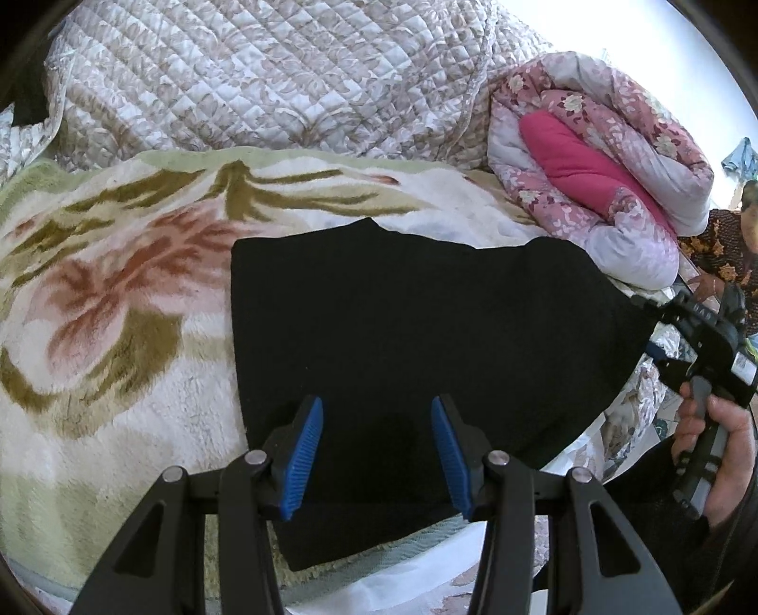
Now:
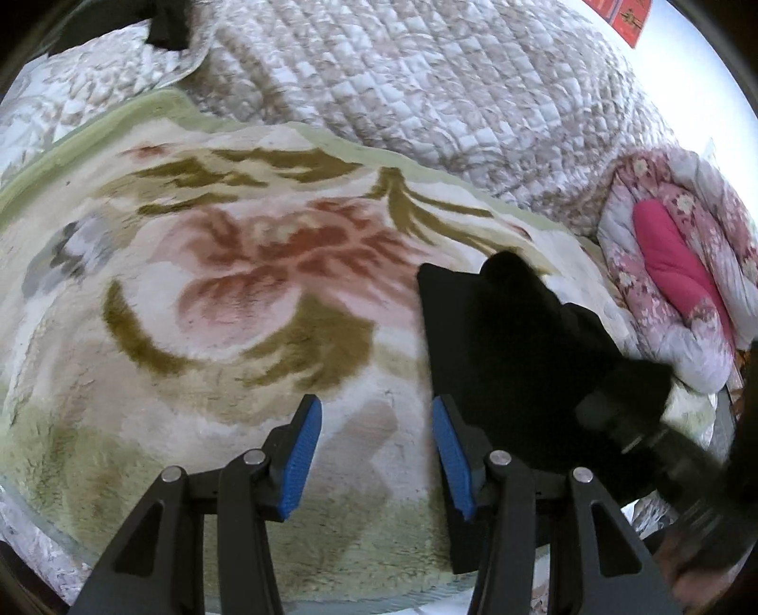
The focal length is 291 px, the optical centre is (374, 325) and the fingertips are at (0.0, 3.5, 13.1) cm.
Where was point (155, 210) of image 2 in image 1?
[24, 279]
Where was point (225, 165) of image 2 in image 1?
[77, 217]
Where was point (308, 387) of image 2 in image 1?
[125, 391]
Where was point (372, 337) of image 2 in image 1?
[180, 329]
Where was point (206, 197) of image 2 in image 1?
[61, 252]
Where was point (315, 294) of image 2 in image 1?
[136, 306]
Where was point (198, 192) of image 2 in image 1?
[55, 250]
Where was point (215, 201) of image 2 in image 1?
[68, 253]
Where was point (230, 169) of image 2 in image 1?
[81, 219]
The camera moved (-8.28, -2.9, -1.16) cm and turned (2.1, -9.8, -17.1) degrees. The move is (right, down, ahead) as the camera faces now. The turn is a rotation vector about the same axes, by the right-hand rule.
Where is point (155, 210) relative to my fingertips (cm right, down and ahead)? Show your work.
Match in image 1: (24, 279)
Lens distortion: too large to triangulate
Depth ~ 15.5 cm
Right of the camera ~ -15.9 cm
Down from the camera ~ -8.4 cm
Offset = (right, down, depth) - fingertips = (-15.9, -8.4, 15.5) - (0.0, 3.5, 13.1) = (-15.9, -11.9, 2.4) cm
Would closing now pinch that exact spot? no
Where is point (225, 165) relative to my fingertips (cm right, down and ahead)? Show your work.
Match in image 1: (77, 217)
Lens distortion: too large to triangulate
Depth ~ 21.6 cm
Right of the camera ~ -13.9 cm
Down from the camera ~ -14.9 cm
Offset = (right, down, depth) - fingertips = (-13.9, -14.9, 21.6) - (0.0, 3.5, 13.1) = (-13.9, -18.4, 8.5) cm
Would closing now pinch that exact spot? no
